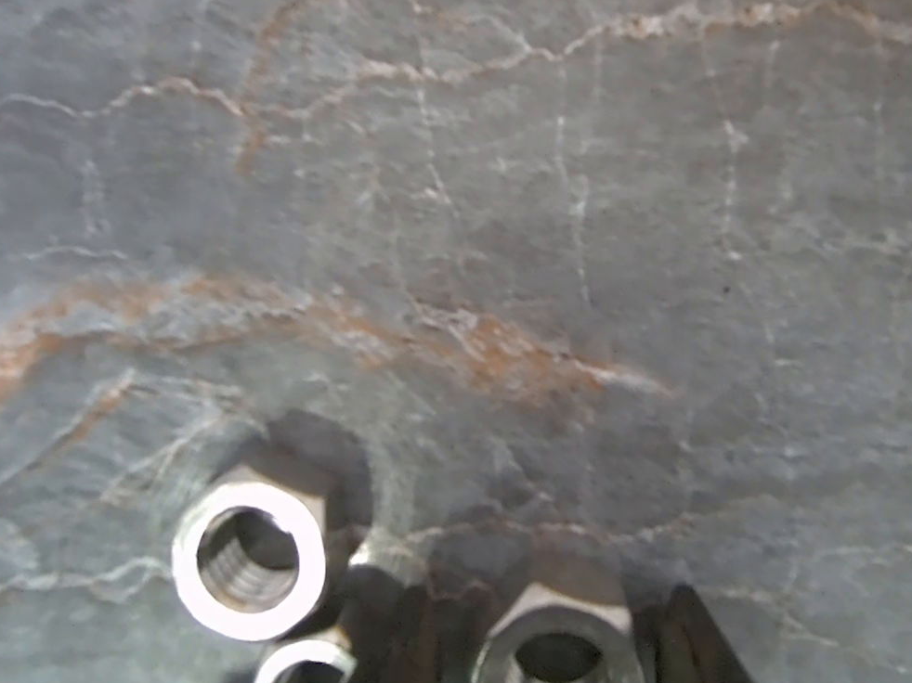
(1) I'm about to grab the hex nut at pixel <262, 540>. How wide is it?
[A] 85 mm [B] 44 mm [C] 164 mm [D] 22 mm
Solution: D
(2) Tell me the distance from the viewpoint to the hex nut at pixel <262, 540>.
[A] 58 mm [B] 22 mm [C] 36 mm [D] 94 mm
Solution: D
